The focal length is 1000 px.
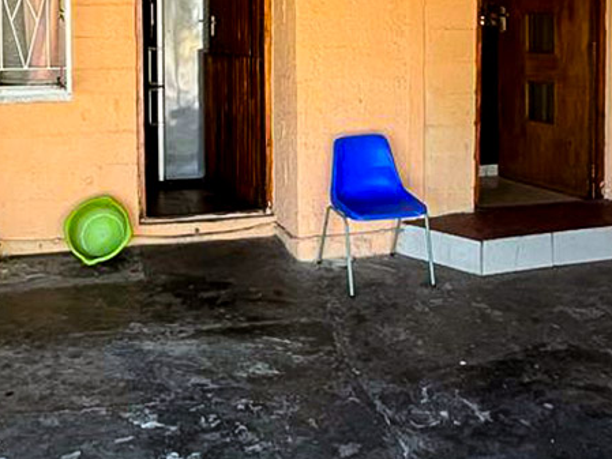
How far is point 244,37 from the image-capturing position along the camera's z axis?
6408 millimetres

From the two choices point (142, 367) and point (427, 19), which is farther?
point (427, 19)

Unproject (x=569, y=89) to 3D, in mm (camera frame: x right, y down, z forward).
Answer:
(1762, -948, 6710)

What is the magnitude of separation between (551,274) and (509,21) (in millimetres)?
2448

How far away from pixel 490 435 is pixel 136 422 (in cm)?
127

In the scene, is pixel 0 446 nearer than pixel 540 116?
Yes

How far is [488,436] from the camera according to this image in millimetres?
3561

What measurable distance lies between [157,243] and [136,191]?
1.16 feet

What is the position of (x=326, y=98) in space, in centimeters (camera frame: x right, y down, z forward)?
(12, -77, 582)

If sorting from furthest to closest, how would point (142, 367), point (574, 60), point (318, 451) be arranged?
point (574, 60)
point (142, 367)
point (318, 451)

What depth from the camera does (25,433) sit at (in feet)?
11.7

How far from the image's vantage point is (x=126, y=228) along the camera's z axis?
228 inches

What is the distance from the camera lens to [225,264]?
579 centimetres

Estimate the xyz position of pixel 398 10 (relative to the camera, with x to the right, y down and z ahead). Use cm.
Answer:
(55, -131, 590)

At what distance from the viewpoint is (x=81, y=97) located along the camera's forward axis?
5844 millimetres

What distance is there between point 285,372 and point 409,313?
3.26ft

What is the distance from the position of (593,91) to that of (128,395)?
3.93 meters

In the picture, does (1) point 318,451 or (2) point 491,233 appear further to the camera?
(2) point 491,233

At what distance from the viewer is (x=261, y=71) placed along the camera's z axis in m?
6.22

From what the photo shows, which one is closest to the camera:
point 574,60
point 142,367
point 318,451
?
point 318,451

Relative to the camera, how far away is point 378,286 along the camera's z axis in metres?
5.39

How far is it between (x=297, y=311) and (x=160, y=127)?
8.75 feet

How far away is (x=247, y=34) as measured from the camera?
6.36 meters
